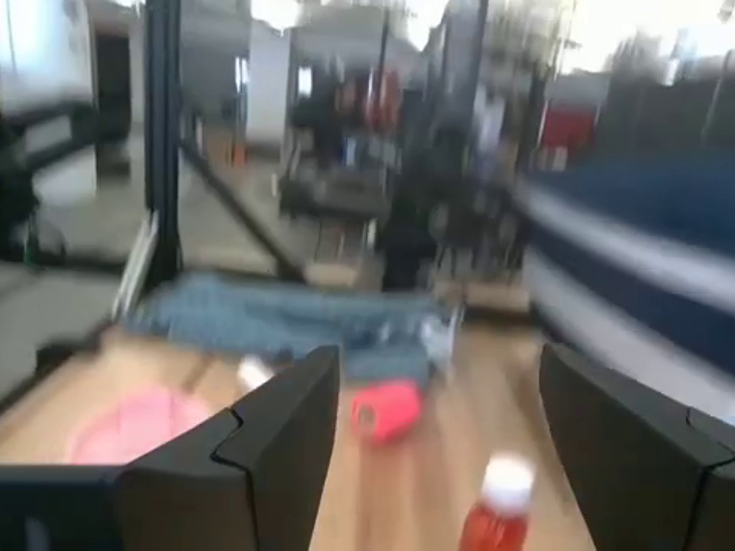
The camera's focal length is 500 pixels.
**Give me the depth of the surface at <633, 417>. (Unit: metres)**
about 0.069 metres

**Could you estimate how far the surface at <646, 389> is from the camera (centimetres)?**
about 7.9 centimetres

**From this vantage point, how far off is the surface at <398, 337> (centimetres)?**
about 61.5 centimetres

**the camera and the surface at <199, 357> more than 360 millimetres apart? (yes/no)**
yes

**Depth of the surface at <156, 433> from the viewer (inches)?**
about 12.4 inches

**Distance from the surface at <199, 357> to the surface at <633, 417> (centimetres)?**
about 55.7 centimetres

